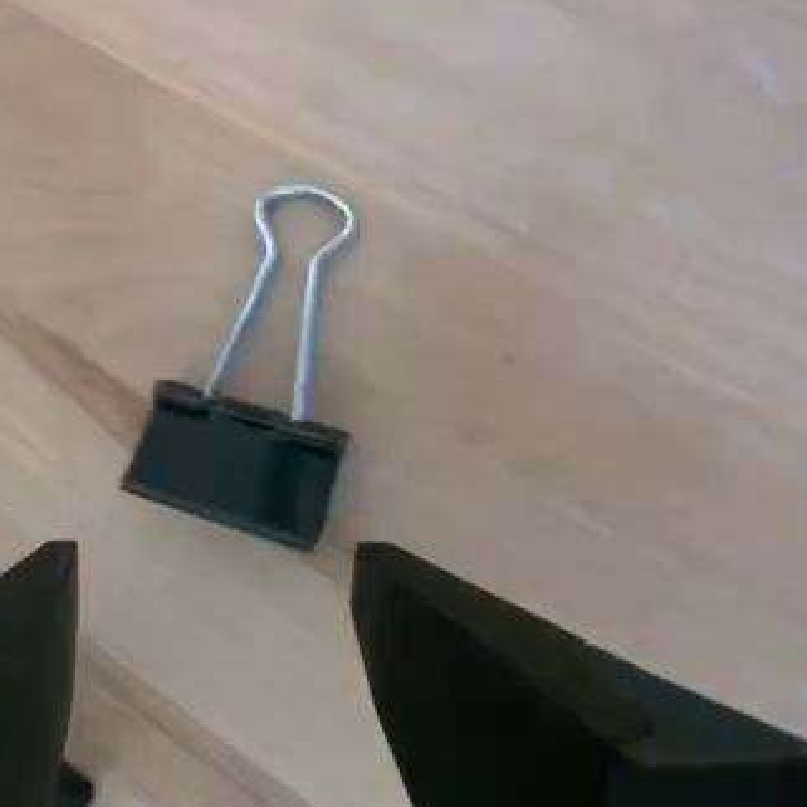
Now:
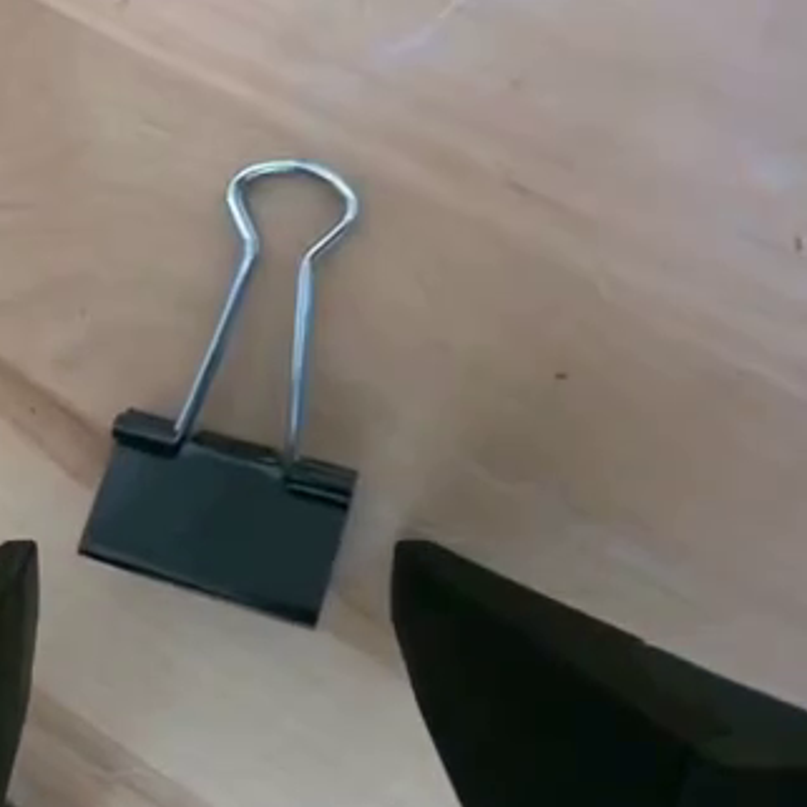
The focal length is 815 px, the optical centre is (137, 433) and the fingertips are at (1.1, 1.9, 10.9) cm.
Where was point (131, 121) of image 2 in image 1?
[183, 154]
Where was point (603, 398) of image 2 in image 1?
[544, 380]
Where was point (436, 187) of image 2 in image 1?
[414, 211]
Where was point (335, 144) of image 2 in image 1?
[339, 176]
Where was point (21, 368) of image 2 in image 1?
[78, 346]
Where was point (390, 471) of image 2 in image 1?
[374, 432]
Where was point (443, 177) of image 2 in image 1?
[420, 203]
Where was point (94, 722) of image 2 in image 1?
[118, 659]
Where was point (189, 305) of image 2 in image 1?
[219, 296]
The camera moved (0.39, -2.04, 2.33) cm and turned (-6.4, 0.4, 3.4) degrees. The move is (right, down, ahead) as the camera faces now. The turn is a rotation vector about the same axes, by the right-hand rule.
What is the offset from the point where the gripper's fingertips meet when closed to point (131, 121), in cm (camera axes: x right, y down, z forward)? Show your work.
In image 1: (183, 154)
Lens distortion: small
With the camera's turn undone = (183, 154) rotated by (6.4, -0.4, -3.4) degrees = (159, 46)
Disparity in y = 46 - 121 = -75 px
Pixels from centre = 46 - 433 = -387 px
Depth = (focal length * move down - pixels from centre * move ahead) / disparity = (815 * (-2.04) - (-387) * 2.33) / (-75) = (-1662.6 - (-901.71)) / (-75) = -760.89 / (-75) = 10.1 cm
Right of the camera = (x - centre x) * depth / focal length = (131 - 137) * 10.1 / 815 = -0.1 cm
Down from the camera = (y - centre y) * depth / focal length = (121 - 433) * 10.1 / 815 = -3.9 cm
Offset = (right, down, depth) - fingertips = (-0.1, -3.9, 10.1) - (1.1, 1.9, 10.9) = (-1.2, -5.8, -0.8) cm
Is that point where the fingertips would close? no
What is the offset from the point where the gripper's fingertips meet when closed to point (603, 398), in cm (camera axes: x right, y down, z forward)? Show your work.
In image 1: (544, 380)
Lens distortion: small
With the camera's turn undone = (544, 380) rotated by (6.4, -0.4, -3.4) degrees = (536, 264)
Disparity in y = 264 - 398 = -134 px
Pixels from centre = 264 - 433 = -169 px
Depth = (focal length * move down - pixels from centre * move ahead) / disparity = (815 * (-2.04) - (-169) * 2.33) / (-134) = (-1662.6 - (-393.77)) / (-134) = -1268.83 / (-134) = 9.5 cm
Right of the camera = (x - centre x) * depth / focal length = (603 - 137) * 9.5 / 815 = 5.4 cm
Down from the camera = (y - centre y) * depth / focal length = (398 - 433) * 9.5 / 815 = -0.4 cm
Offset = (right, down, depth) - fingertips = (5.4, -0.4, 9.5) - (1.1, 1.9, 10.9) = (4.3, -2.3, -1.4) cm
Is that point where the fingertips would close? no
